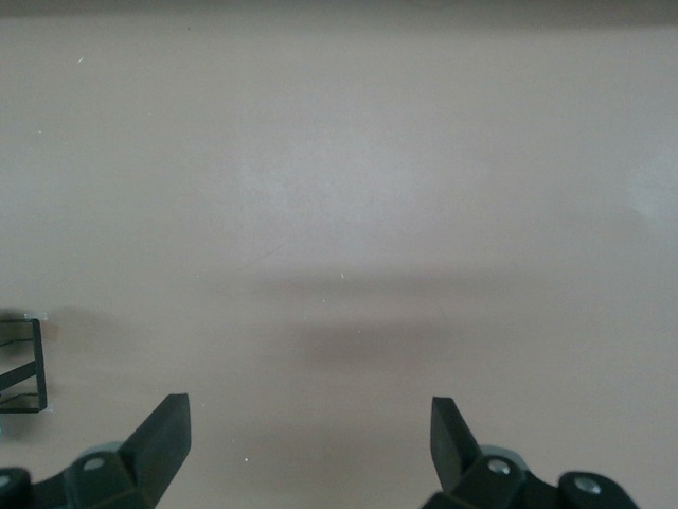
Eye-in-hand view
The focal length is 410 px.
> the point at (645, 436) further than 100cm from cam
No.
